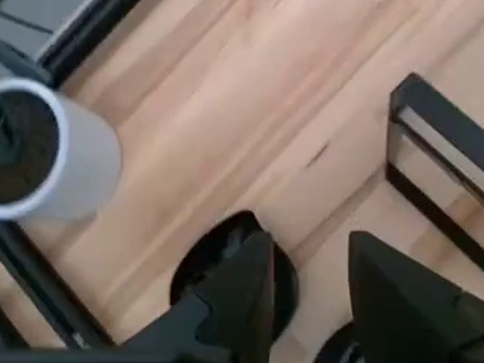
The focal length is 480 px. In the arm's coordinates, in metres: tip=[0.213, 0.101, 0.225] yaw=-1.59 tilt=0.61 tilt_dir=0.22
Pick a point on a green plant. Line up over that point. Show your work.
Green plant: at (30, 169)
Going straight down, the gripper lands at: (342, 279)
Offset right in the picture ~ -0.200 m
Offset up in the picture ~ 0.071 m
Picture right, in the arm's axes = (cos(yaw), sin(yaw)) = (cos(-1.59), sin(-1.59)) = (-0.019, -1.000)
Picture up, in the arm's axes = (-sin(yaw), cos(yaw)) = (1.000, -0.019)
Move = offset right * picture right + offset up * picture up = -0.200 * (-0.019, -1.000) + 0.071 * (1.000, -0.019) = (0.075, 0.199) m
Target = tip + move = (0.213, 0.101) + (0.075, 0.199) = (0.288, 0.300) m
Distance to move = sqrt(0.075**2 + 0.199**2) = 0.213 m
Lined up already (within 0.02 m)? 0.213 >= 0.02, so no
